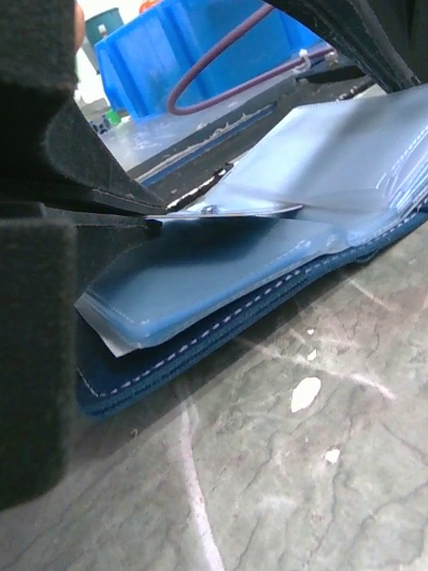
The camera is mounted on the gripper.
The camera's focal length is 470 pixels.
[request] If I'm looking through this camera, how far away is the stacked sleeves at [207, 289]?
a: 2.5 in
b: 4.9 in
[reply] b
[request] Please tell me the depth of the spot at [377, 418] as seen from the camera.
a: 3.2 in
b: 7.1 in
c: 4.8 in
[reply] a
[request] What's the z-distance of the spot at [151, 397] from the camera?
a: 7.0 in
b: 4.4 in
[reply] b
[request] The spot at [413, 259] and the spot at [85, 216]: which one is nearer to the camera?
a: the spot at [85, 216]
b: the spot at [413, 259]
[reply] a
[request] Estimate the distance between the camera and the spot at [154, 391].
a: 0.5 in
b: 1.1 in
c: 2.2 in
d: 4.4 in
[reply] d
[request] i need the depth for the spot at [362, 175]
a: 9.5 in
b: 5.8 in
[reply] b
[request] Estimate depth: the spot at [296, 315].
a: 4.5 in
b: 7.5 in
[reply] a
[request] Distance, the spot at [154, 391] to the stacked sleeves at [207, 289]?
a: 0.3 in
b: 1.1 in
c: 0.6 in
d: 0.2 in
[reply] b
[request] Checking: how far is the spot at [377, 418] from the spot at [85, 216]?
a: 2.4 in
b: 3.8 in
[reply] a
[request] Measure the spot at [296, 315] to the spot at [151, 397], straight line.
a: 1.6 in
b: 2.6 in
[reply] a
